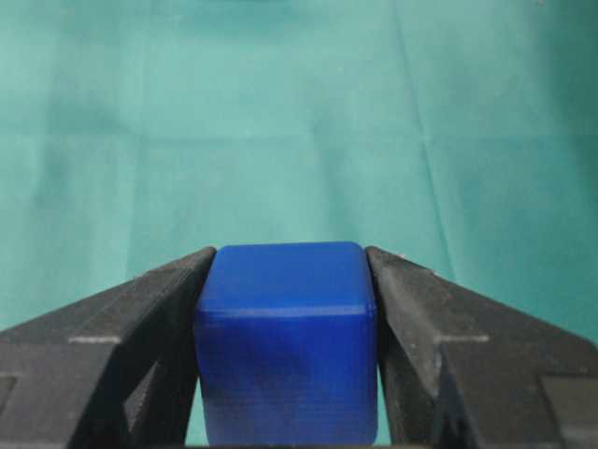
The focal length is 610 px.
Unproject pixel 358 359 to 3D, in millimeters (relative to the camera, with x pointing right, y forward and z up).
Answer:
(13, 121, -25)

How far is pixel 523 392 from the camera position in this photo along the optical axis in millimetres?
78

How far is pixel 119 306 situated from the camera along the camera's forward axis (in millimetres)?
103

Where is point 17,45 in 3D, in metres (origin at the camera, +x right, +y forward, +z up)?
(-0.226, 0.496, 0.154)

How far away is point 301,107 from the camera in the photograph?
0.490 m

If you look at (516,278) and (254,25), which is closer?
(516,278)

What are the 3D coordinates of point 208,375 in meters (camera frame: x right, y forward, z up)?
(-0.017, 0.124, -0.029)

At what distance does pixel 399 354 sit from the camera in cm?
11.4

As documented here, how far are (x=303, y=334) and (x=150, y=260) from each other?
1.064 ft

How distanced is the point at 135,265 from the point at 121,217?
3.9cm

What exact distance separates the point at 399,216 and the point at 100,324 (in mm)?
378

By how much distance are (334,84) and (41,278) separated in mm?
270

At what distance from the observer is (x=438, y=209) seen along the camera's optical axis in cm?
46.1

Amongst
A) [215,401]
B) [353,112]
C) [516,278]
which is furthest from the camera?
[353,112]

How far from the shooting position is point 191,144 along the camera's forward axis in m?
0.469

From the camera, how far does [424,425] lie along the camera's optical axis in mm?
109

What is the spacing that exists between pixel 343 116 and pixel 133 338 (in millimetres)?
419

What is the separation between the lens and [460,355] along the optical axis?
0.271ft

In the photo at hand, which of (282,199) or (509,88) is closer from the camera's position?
(282,199)

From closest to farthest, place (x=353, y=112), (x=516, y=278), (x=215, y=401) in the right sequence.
(x=215, y=401), (x=516, y=278), (x=353, y=112)

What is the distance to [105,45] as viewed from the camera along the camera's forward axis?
1.647ft

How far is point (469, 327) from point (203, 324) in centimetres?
5.3

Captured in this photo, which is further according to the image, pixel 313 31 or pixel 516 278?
pixel 313 31
